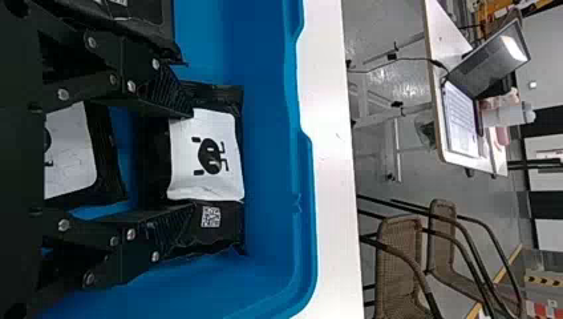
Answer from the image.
If I drew a straight line from point (490, 289) to point (248, 29), how long would it be? Measure in inches. -> 58.5 inches
From this vantage point, how far off is point (248, 29)? Measure in inches. -> 9.5 inches
Figure out whether point (529, 217) or point (194, 196) is nearer the camera. -> Point (194, 196)
Estimate the real-world distance between point (412, 253) and point (430, 19). Measure in inches. -> 37.6 inches
depth check: point (490, 289) vs point (197, 17), which is farther -> Point (490, 289)
As seen in the photo, which lies farther from the camera: point (412, 253) or point (430, 19)? -> Point (412, 253)
Distance, point (197, 17) to point (194, 196)? Measure in inches. -> 6.0 inches
